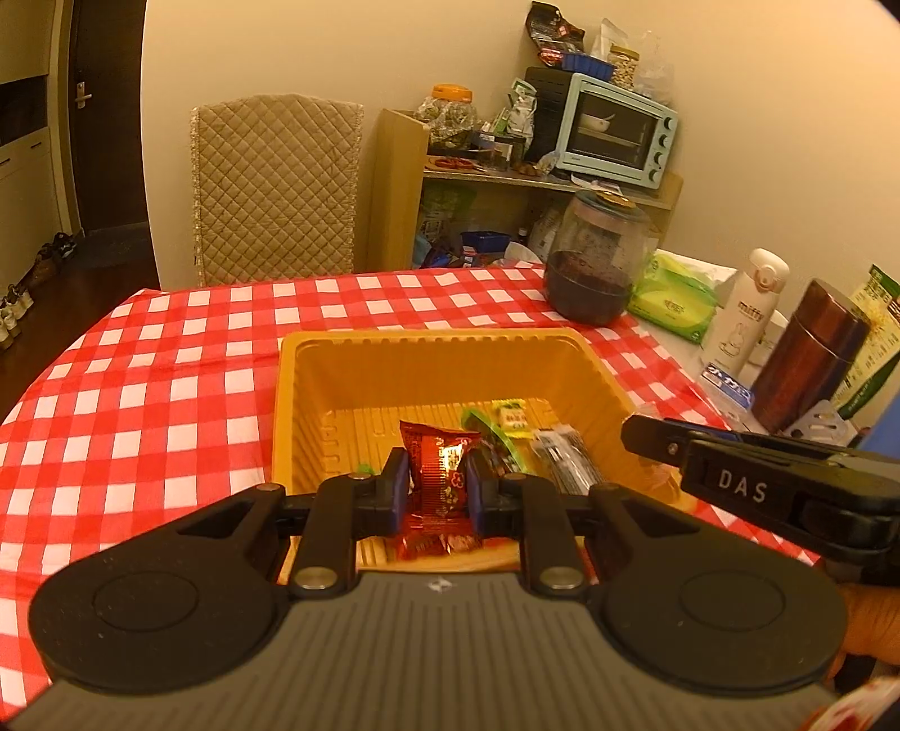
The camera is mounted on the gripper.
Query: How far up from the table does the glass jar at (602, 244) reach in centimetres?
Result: 15.8
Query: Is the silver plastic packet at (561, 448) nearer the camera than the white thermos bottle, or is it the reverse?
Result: silver plastic packet
